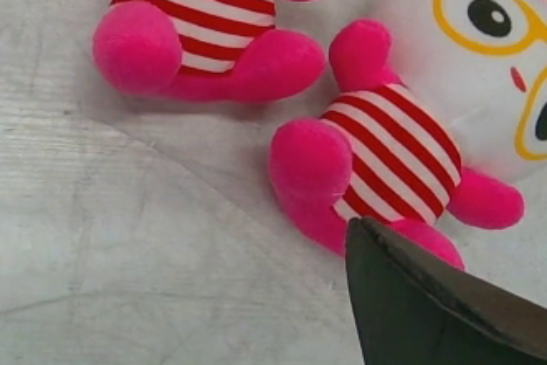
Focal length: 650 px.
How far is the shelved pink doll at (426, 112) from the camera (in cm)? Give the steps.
Physical span ≈ 12.8 cm
Edge pixels: (349, 25), (520, 217)
Span in the image = sqrt((520 - 349)^2 + (217 - 25)^2) = 257 px
Depth = focal length * physical span / span in the image = 650 * 12.8 / 257 = 32.4 cm
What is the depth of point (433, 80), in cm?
30.7
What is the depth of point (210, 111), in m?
0.352
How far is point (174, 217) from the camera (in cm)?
34.2
